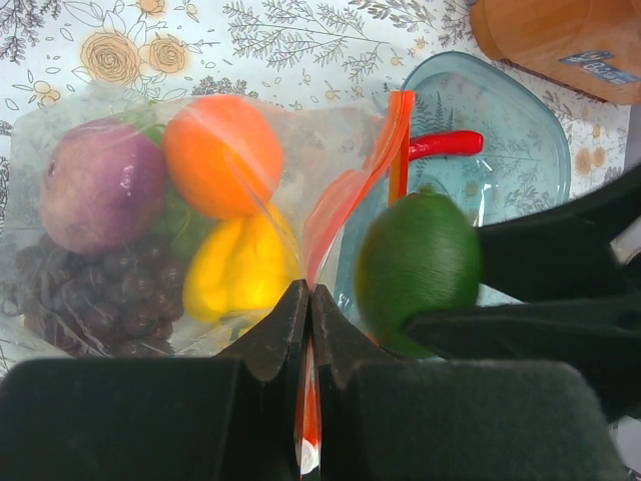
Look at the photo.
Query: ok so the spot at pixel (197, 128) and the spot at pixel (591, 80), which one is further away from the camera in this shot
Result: spot at pixel (591, 80)
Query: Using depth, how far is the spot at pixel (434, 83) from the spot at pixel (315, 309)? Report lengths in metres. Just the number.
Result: 0.393
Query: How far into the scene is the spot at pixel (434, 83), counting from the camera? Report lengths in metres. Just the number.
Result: 0.429
